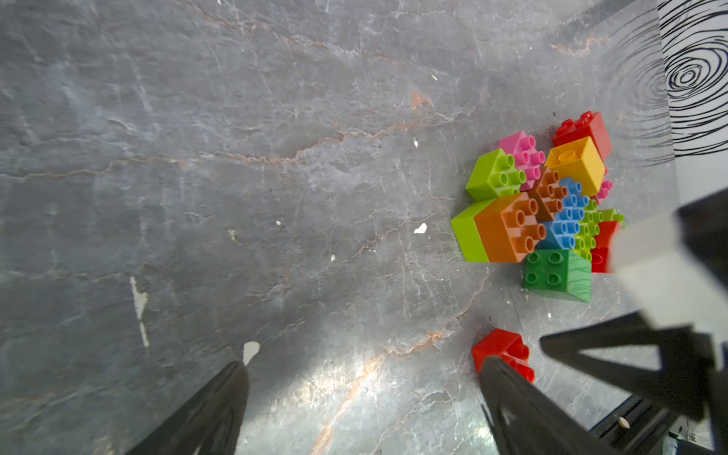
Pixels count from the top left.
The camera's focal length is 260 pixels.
Input: With y measured upward from the image's bottom edge, is the y of the yellow brick at column 575, row 160 greater than the y of the lego at column 557, row 270?
Output: Yes
Input: Ranking the objects by how close they appear to the image's bottom edge, closest first, does the yellow brick at column 575, row 160 rank above the lego at column 557, row 270?
Output: No
Input: Which half of a non-mirrored copy of this photo contains the yellow brick at column 575, row 160, left or right?
Output: Right
